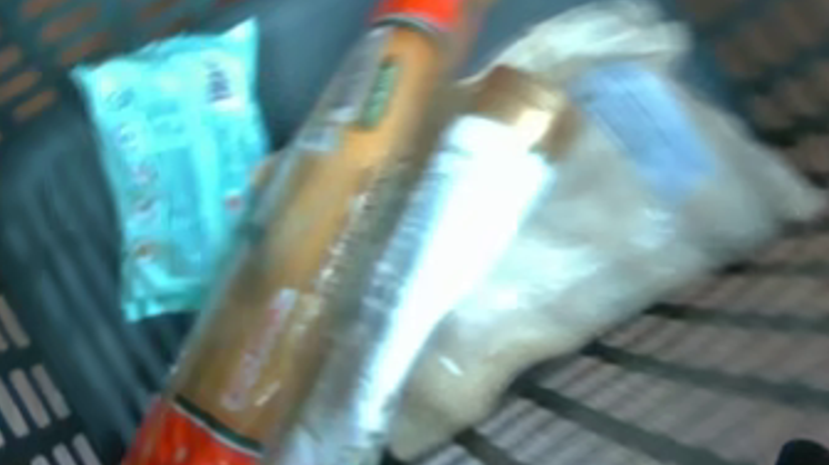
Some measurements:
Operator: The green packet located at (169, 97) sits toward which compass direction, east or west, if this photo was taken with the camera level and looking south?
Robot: east
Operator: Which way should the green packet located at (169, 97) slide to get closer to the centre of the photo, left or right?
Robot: right
